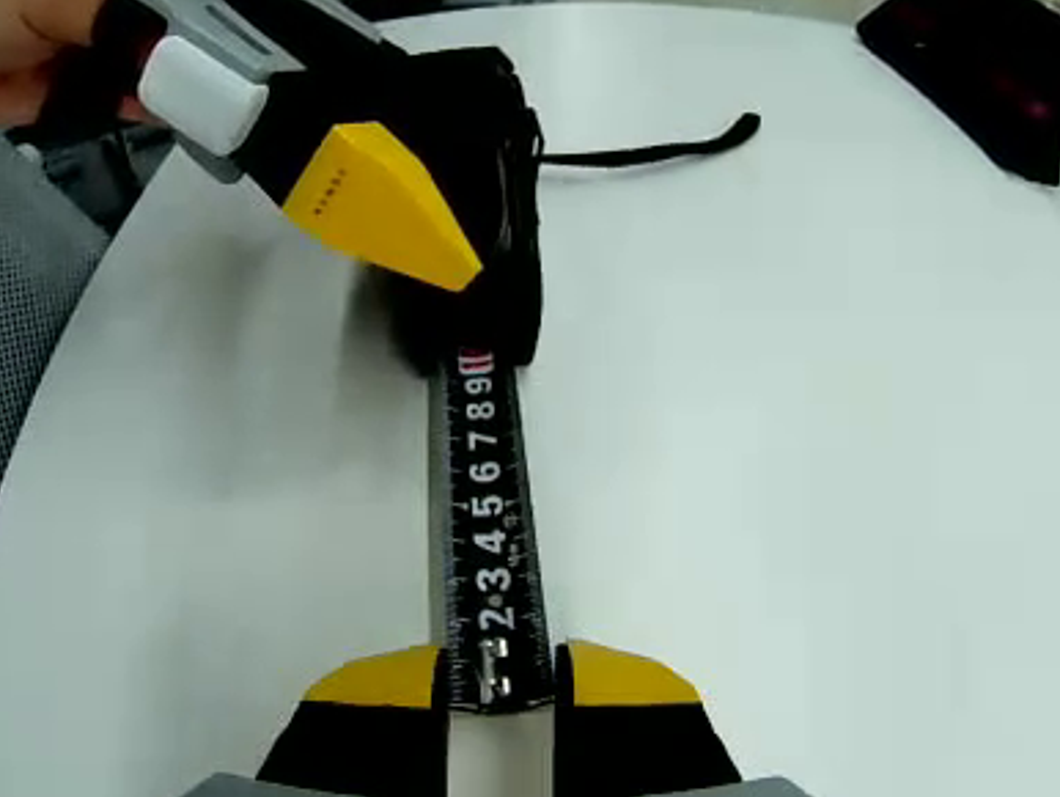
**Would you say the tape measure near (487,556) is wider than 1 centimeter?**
yes

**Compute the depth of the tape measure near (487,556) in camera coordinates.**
123 millimeters

